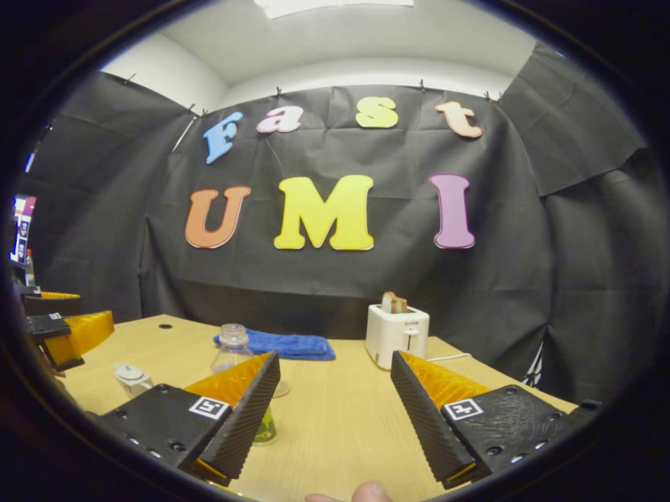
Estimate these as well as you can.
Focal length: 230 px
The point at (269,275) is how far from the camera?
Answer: Its depth is about 81.6 centimetres.
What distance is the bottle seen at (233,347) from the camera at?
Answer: Maybe 19.8 centimetres.
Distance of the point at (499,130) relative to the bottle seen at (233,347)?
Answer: I'd say 132.1 centimetres.
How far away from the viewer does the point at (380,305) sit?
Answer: Roughly 68.9 centimetres.
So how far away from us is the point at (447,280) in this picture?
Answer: Maybe 74.6 centimetres.
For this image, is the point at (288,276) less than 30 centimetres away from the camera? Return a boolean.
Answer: False
